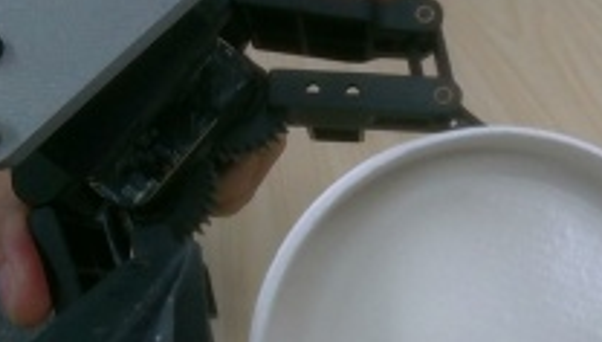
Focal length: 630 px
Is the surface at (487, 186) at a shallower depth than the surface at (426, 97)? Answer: yes
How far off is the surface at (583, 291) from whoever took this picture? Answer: roughly 3.0 inches
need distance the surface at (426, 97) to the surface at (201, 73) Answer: roughly 2.1 inches
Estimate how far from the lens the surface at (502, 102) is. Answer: roughly 13.4 inches
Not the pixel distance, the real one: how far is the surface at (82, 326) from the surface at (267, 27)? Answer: roughly 4.2 inches
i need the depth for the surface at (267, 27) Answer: roughly 6.5 inches
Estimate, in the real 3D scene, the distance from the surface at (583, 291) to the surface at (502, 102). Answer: roughly 11.0 inches
